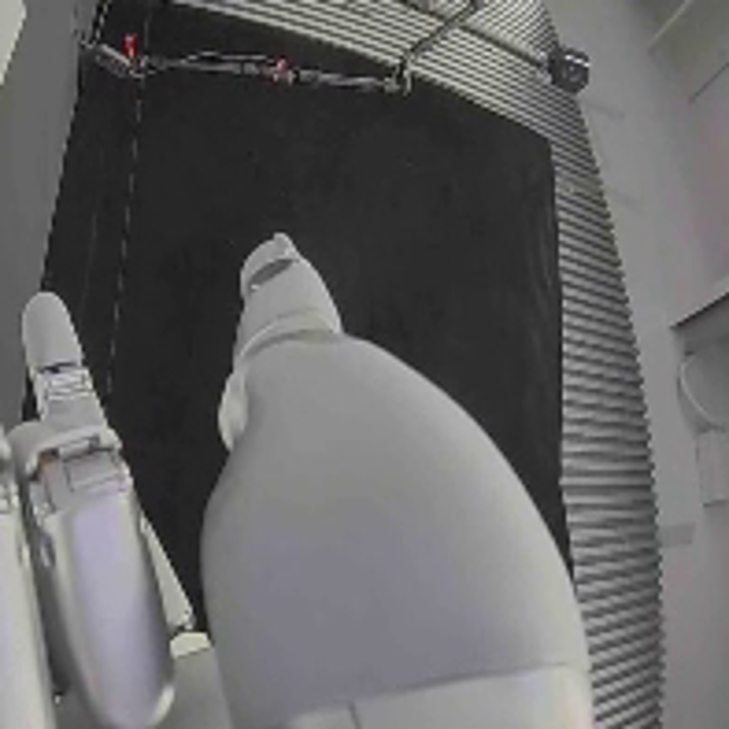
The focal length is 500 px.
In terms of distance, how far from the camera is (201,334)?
2.923ft

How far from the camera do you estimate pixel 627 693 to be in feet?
4.607

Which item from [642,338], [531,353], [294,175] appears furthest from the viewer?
[642,338]

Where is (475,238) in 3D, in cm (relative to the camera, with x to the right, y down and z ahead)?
(29.4, -25.6, 129.4)

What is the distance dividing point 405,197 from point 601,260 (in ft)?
3.011

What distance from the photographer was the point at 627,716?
1.388m

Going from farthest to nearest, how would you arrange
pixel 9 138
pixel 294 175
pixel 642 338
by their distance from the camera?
1. pixel 642 338
2. pixel 294 175
3. pixel 9 138

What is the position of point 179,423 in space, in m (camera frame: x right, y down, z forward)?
(-0.327, 0.086, 0.842)

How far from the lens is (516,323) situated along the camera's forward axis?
1.311 metres

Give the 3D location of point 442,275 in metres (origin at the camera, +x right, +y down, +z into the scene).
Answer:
(0.189, -0.168, 1.207)

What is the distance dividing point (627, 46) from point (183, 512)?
306.9 centimetres

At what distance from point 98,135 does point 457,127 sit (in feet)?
3.099

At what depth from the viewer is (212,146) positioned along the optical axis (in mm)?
974

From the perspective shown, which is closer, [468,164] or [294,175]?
[294,175]

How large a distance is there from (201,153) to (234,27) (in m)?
0.255

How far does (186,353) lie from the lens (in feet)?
2.858

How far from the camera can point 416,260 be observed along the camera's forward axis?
46.32 inches

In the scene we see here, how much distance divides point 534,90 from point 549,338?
0.846 m

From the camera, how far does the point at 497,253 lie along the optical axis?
1.326m

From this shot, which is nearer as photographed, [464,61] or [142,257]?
[142,257]

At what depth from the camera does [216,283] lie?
92.4 centimetres

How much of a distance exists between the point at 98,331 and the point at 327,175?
0.578 metres
